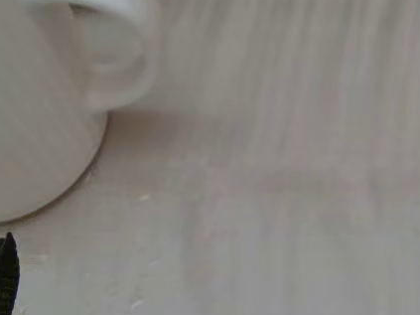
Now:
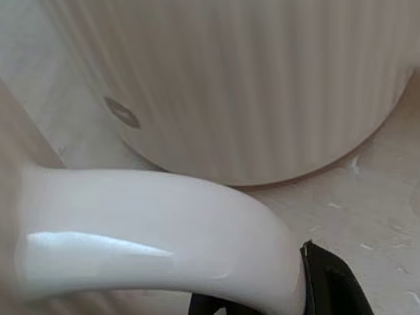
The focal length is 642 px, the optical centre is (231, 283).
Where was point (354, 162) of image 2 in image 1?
[87, 182]
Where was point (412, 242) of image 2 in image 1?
[132, 222]
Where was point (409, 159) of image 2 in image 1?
[121, 170]
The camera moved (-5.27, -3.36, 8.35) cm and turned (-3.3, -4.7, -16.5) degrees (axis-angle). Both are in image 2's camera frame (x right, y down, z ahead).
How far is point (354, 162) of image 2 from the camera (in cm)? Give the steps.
Match in image 1: (87, 182)
Lens distortion: small
Corrected for the turn = (87, 182) rotated by (3.3, 4.7, 16.5) degrees = (179, 116)
Shift in x = 179 - 354 = -175 px
Pixels from centre = 179 - 231 = -52 px
Depth = (focal length · move right - pixels from centre · move ahead) / shift = (642 · (-5.27) - (-52) · 8.35) / (-175) = (-3383.34 - (-434.2)) / (-175) = -2949.14 / (-175) = 16.9 cm
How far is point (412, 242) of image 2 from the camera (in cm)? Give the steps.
Match in image 1: (132, 222)
Lens distortion: small
Corrected for the turn = (132, 222) rotated by (3.3, 4.7, 16.5) degrees = (211, 167)
Shift in x = 211 - 412 = -201 px
Pixels from centre = 211 - 231 = -20 px
Depth = (focal length · move right - pixels from centre · move ahead) / shift = (642 · (-5.27) - (-20) · 8.35) / (-201) = (-3383.34 - (-167)) / (-201) = -3216.34 / (-201) = 16.0 cm
